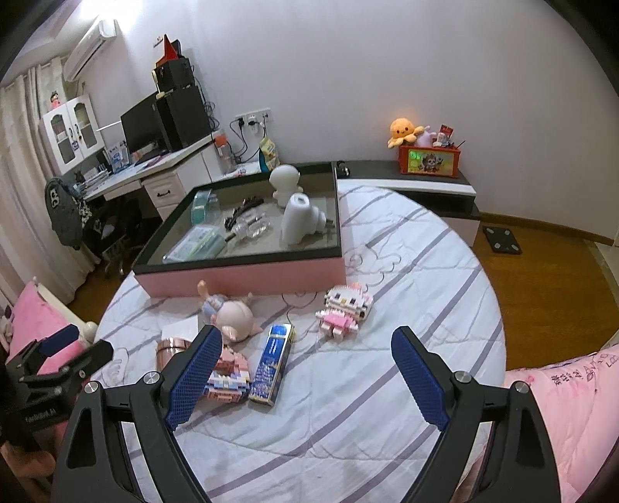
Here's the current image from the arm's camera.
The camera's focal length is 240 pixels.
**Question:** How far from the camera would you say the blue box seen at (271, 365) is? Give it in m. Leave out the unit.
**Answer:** 0.193

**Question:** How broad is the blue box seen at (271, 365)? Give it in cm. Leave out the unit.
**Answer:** 2.4

